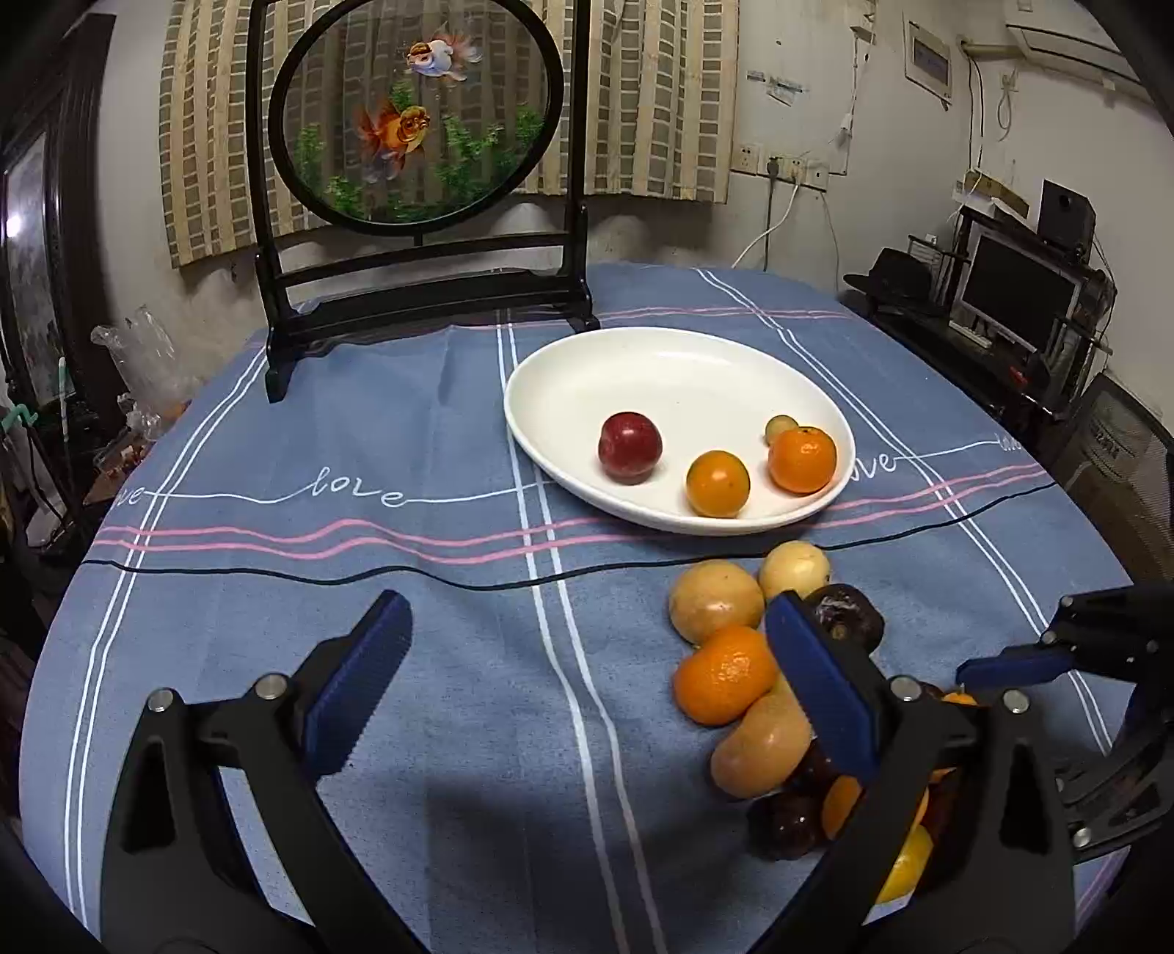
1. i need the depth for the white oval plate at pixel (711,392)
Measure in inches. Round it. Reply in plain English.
The white oval plate at pixel (711,392) is at a depth of 15 in.
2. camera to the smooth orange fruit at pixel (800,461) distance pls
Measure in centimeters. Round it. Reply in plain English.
The smooth orange fruit at pixel (800,461) appears at a camera distance of 26 cm.
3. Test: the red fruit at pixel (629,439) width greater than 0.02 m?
yes
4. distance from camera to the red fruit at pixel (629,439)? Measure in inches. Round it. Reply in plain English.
Relative to the camera, the red fruit at pixel (629,439) sits at a depth of 10 in.
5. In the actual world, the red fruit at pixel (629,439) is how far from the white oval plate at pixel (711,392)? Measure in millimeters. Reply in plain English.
Taking depth into account, the red fruit at pixel (629,439) and the white oval plate at pixel (711,392) are 148 mm apart.
